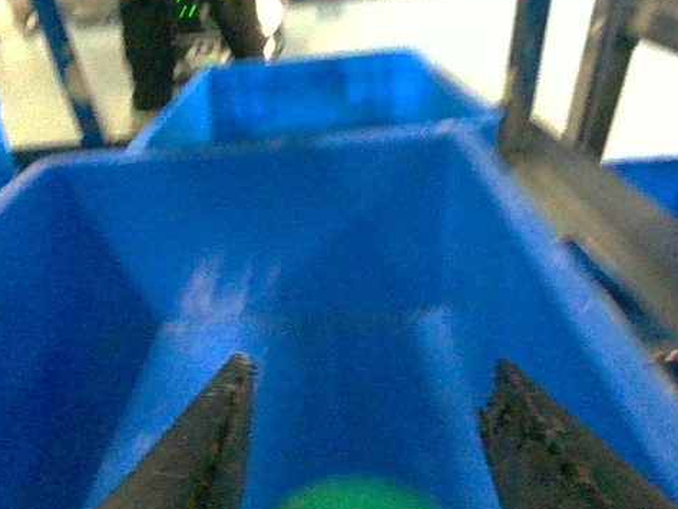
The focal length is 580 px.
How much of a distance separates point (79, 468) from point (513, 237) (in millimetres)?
332

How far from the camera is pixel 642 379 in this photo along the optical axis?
20.8cm

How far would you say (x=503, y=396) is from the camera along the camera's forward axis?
9.3cm

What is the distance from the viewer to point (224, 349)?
1.636 ft

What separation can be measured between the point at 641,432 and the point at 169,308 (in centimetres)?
41.9

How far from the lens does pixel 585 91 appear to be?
832 mm

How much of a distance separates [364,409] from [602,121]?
638mm

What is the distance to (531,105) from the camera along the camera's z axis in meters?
0.851

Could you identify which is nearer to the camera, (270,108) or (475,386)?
(475,386)

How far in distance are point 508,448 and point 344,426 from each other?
0.344 metres

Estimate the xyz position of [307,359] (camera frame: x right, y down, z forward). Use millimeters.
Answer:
(-26, 87, 481)

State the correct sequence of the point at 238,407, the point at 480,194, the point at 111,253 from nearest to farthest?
1. the point at 238,407
2. the point at 480,194
3. the point at 111,253

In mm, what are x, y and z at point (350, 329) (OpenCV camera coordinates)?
(10, 65, 507)

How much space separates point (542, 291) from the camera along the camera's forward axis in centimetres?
27.3

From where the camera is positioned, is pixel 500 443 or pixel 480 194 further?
pixel 480 194

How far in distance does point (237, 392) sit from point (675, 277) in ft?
1.931

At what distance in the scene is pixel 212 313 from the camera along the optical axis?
0.527 metres

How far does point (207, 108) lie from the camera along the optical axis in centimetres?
83.1

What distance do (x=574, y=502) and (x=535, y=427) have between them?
0.038 feet

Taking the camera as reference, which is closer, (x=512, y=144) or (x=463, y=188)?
(x=463, y=188)

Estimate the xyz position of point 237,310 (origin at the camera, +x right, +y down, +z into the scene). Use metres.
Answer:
(-0.093, 0.051, 0.525)

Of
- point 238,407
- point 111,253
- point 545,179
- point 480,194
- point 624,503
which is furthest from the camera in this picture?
point 545,179

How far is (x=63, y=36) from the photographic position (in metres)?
0.767
